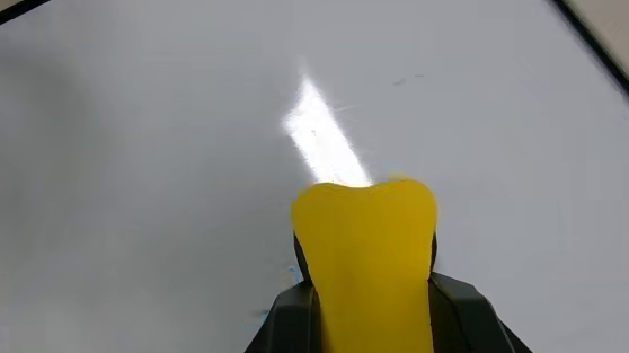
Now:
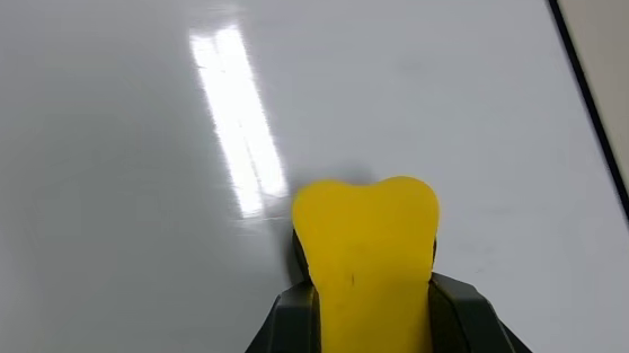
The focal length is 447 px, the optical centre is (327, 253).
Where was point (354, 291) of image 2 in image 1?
moved
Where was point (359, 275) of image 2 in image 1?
moved
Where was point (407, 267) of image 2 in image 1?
moved
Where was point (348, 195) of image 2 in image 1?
moved
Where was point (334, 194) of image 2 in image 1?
moved
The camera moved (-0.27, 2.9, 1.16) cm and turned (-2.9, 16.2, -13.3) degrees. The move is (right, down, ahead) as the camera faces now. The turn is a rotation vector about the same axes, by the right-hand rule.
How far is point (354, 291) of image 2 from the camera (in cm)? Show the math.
In image 1: it moved, so can't triangulate
Estimated depth ≈ 9.1 cm
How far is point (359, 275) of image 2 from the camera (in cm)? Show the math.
In image 1: it moved, so can't triangulate
Estimated depth ≈ 9.2 cm
